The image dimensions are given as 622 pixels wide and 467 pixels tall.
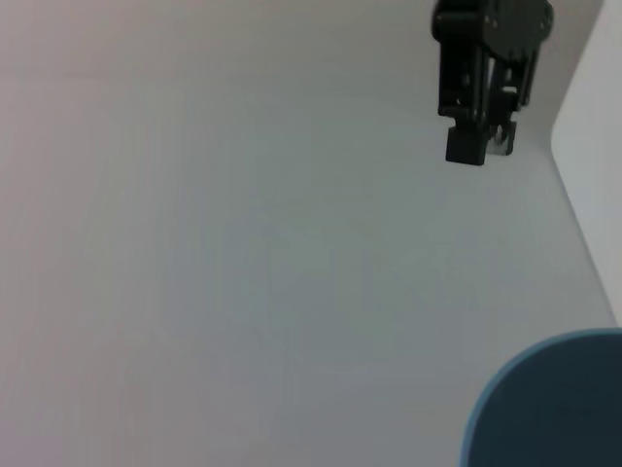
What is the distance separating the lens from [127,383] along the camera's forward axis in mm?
483

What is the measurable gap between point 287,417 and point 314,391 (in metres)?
0.030

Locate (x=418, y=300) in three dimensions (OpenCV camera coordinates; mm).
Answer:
(102, 58, 531)

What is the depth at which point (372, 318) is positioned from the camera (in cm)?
51.5

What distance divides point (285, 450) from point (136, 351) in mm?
153

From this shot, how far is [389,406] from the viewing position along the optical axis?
46.2 cm

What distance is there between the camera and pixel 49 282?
1.771 ft

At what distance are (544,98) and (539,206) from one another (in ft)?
0.473

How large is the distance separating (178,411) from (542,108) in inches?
20.44

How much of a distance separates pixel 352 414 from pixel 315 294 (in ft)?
0.379

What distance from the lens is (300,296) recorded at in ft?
1.734

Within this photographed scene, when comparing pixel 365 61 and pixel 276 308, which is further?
pixel 365 61

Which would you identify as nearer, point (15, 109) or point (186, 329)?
point (186, 329)

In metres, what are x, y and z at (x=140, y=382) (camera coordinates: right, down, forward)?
(-0.133, 0.119, 0.483)

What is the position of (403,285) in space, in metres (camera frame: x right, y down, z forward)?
(0.091, 0.045, 0.540)

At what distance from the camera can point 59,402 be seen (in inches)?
18.60

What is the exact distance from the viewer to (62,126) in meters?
0.659

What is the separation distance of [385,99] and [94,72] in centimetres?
34.4

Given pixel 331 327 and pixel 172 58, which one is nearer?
pixel 331 327

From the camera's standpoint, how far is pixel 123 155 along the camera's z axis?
2.080 feet

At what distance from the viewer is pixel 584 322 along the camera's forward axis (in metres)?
0.529
